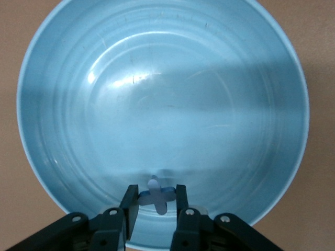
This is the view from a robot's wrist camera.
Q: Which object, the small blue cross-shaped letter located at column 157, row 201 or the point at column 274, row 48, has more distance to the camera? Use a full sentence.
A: Of the pair the small blue cross-shaped letter located at column 157, row 201 and the point at column 274, row 48, the one farther out is the small blue cross-shaped letter located at column 157, row 201.
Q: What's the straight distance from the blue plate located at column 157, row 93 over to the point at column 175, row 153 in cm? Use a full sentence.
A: As the crow flies, the blue plate located at column 157, row 93 to the point at column 175, row 153 is 4.8 centimeters.
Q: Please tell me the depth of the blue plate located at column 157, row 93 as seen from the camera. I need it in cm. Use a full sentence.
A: The camera is separated from the blue plate located at column 157, row 93 by 15.1 centimeters.
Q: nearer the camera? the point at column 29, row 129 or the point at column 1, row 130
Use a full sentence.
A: Comparing how far the point at column 29, row 129 and the point at column 1, row 130 are from the camera, the nearer is the point at column 29, row 129.
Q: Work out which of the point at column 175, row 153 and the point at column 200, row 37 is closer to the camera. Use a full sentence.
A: Looking at the point at column 175, row 153 and the point at column 200, row 37, the camera sits closer to the point at column 200, row 37.
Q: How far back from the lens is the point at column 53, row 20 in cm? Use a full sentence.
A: The distance between the lens and the point at column 53, row 20 is 12.6 centimeters.
